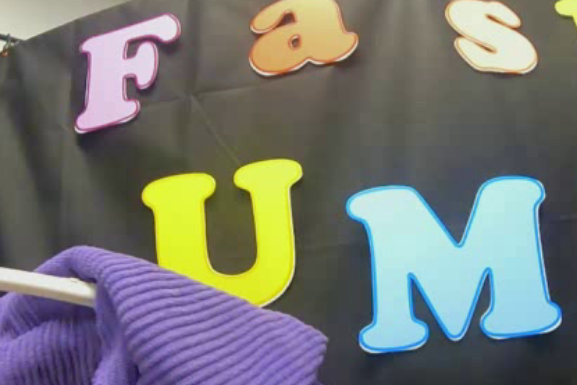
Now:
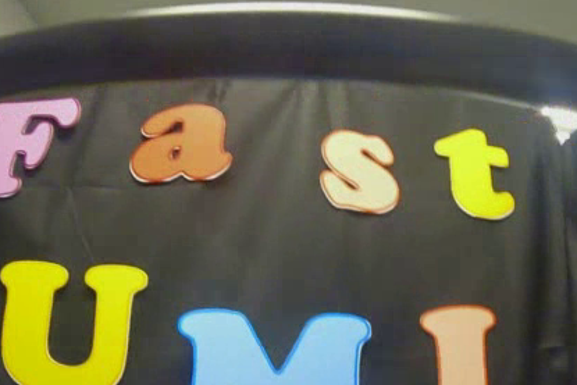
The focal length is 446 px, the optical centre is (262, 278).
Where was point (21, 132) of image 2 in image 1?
[123, 58]
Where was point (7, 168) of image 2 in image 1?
[120, 94]
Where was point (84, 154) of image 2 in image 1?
[197, 63]
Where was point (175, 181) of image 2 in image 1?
[304, 68]
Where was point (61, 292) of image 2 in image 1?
[212, 201]
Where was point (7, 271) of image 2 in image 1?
[149, 192]
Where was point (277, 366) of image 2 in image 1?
[457, 238]
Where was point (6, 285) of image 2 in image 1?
[151, 206]
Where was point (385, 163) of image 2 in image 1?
[513, 25]
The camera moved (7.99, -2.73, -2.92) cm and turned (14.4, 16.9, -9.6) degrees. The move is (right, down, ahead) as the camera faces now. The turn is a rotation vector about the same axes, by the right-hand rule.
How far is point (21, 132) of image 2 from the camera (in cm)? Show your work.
Same point in image 1: (123, 58)
Lens distortion: too large to triangulate
Estimated depth: about 96.4 cm
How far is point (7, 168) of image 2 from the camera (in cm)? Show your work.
Same point in image 1: (120, 94)
Lens distortion: too large to triangulate
Estimated depth: about 93.6 cm
